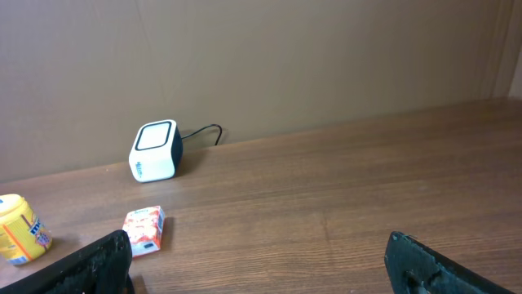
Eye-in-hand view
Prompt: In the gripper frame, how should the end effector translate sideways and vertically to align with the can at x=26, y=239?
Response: left by 335 mm, down by 207 mm

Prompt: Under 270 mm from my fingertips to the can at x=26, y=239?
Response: nope

